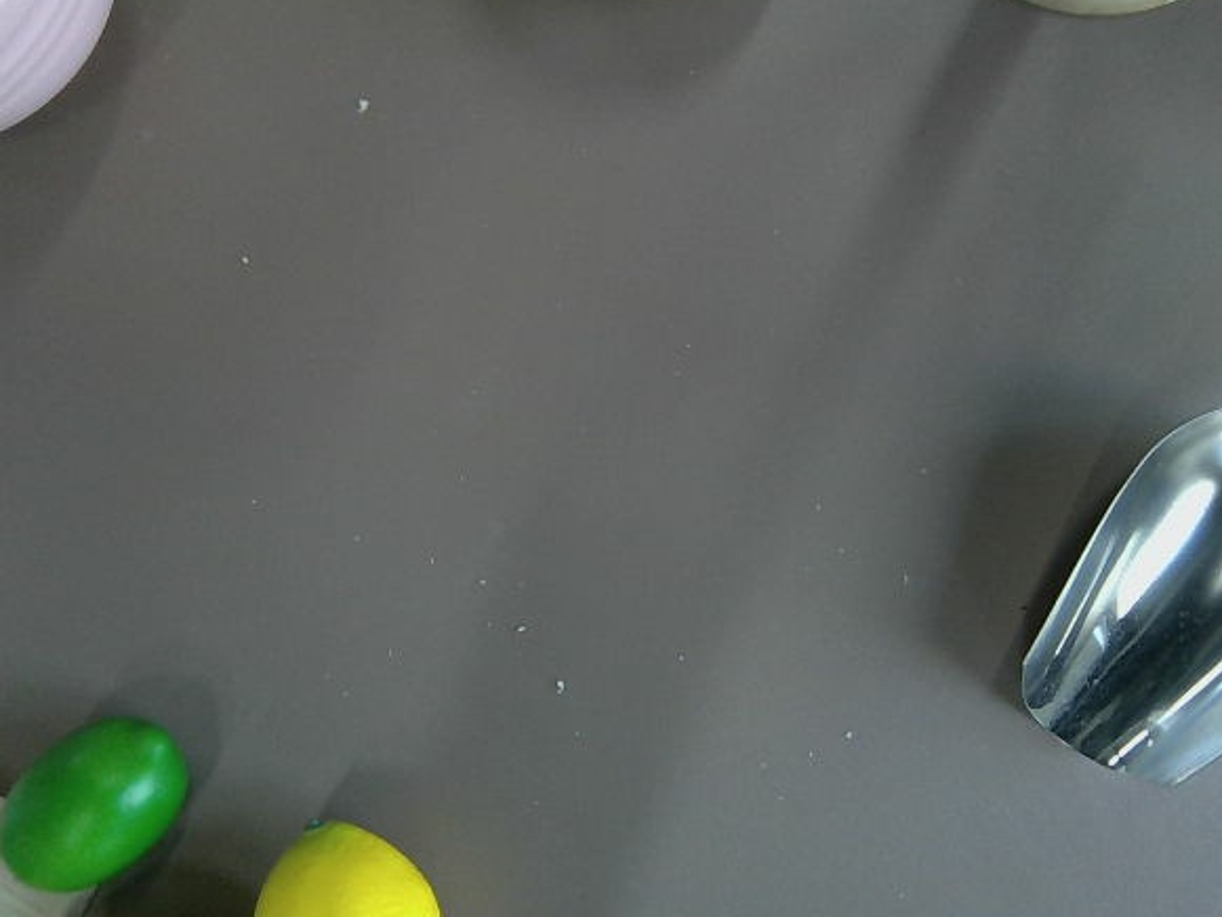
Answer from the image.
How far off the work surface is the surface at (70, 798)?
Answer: 1.7 inches
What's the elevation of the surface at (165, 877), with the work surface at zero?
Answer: 0.0 inches
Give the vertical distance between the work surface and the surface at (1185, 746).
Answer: 0.6 inches
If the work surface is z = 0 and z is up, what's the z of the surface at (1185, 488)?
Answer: 1.0 inches
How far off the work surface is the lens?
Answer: 15.4 inches
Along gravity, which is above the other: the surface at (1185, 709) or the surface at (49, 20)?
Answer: The surface at (49, 20)
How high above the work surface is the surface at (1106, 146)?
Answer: 0.0 inches
